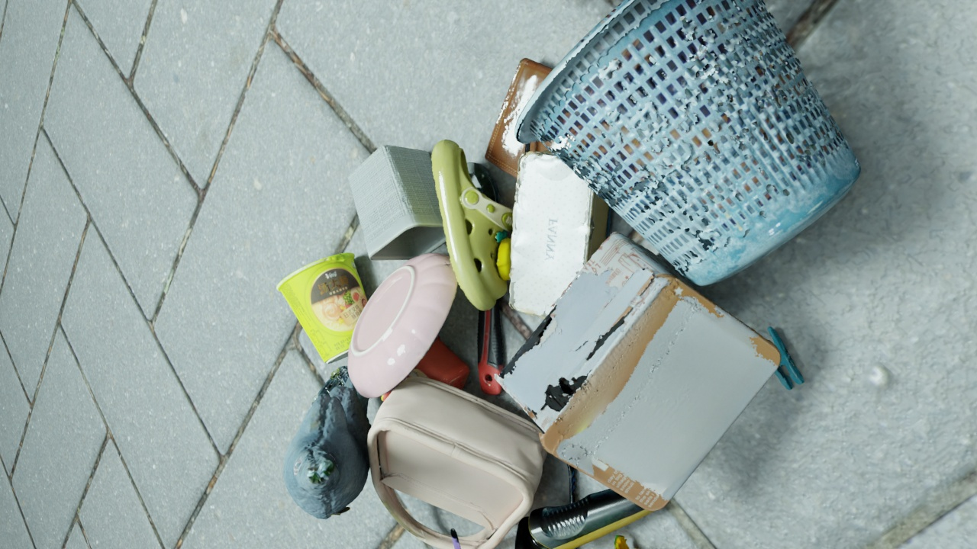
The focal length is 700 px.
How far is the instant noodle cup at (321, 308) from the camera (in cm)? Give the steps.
Opposite edges: (293, 272), (345, 355)
Physical size parallel to the image plane ≈ 13.2 cm
Size in pixels = √((345 − 293)² + (355 − 272)²) = 98 px
Depth = focal length × physical size ÷ size in pixels = 700 × 13.2 ÷ 98 = 94.3 cm
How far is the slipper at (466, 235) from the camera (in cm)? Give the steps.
Opposite edges: (451, 140), (485, 311)
Physical size parallel to the image plane ≈ 18.7 cm
Size in pixels = √((485 − 451)² + (311 − 140)²) = 174 px
Depth = focal length × physical size ÷ size in pixels = 700 × 18.7 ÷ 174 = 75.2 cm
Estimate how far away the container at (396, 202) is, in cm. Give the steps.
Opposite edges: (385, 145), (406, 259)
Physical size parallel to the image plane ≈ 14.0 cm
Size in pixels = √((406 − 385)² + (259 − 145)²) = 116 px
Depth = focal length × physical size ÷ size in pixels = 700 × 14.0 ÷ 116 = 84.5 cm
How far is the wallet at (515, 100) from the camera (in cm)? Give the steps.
Opposite edges: (549, 66), (509, 174)
Physical size parallel to the image plane ≈ 12.2 cm
Size in pixels = √((549 − 509)² + (174 − 66)²) = 115 px
Depth = focal length × physical size ÷ size in pixels = 700 × 12.2 ÷ 115 = 74.3 cm
